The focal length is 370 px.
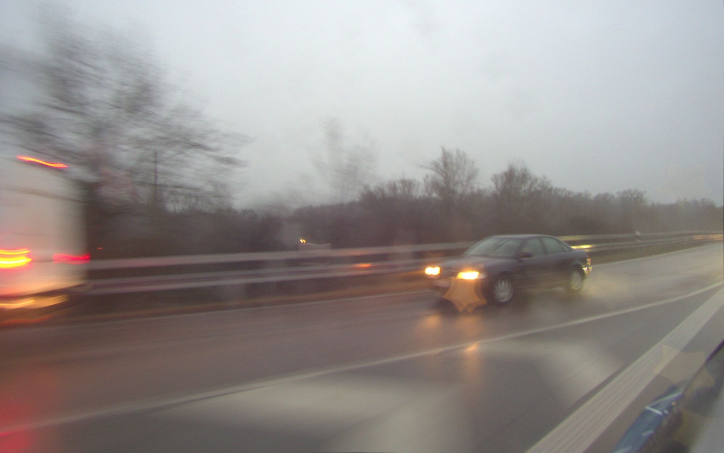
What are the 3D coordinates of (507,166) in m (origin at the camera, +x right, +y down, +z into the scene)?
(10.55, -3.73, 26.19)

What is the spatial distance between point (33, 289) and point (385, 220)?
1183cm

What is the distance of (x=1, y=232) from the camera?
4.91 meters

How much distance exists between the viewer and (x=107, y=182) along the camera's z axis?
15782mm

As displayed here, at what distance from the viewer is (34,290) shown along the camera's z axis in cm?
502

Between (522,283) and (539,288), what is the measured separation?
17.6 inches

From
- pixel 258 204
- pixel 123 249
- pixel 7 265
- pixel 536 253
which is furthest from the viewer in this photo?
pixel 258 204

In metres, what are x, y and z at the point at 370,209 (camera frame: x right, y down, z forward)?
(0.57, -0.49, 15.35)

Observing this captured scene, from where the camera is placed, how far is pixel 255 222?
14.4m

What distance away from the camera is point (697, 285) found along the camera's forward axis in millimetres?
9439

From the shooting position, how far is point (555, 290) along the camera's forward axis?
8.36m

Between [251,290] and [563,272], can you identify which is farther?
[251,290]

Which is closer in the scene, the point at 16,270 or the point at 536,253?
the point at 16,270

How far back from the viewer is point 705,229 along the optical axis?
34.8m

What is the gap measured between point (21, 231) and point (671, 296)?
38.1 ft

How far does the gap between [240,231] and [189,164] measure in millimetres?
2989

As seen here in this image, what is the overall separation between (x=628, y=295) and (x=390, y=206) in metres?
8.91

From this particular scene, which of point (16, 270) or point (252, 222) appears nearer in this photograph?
point (16, 270)

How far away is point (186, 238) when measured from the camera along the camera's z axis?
12961mm

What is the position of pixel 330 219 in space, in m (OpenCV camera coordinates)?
(-1.03, -0.12, 14.61)

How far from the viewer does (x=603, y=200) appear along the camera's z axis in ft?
214

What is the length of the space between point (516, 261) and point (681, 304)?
9.95 ft

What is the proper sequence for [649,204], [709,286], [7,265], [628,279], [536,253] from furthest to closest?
[649,204] > [628,279] > [709,286] > [536,253] > [7,265]
